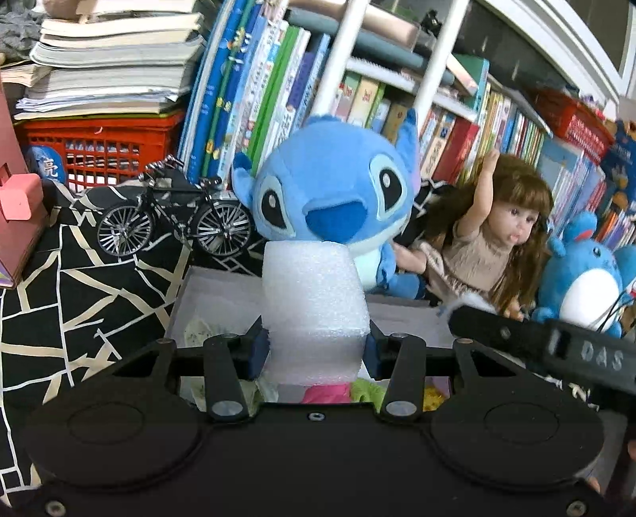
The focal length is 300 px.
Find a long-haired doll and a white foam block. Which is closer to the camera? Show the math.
Long-haired doll: pixel (482, 245), depth ≈ 34.7 cm
White foam block: pixel (314, 304), depth ≈ 12.3 cm
Depths: 12.3 < 34.7
Answer: white foam block
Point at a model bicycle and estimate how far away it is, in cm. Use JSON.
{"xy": [219, 225], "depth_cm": 30.9}
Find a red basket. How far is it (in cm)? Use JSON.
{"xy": [100, 151], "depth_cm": 24.8}
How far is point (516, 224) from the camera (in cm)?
30.3
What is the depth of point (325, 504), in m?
0.034
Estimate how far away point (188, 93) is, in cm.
27.2
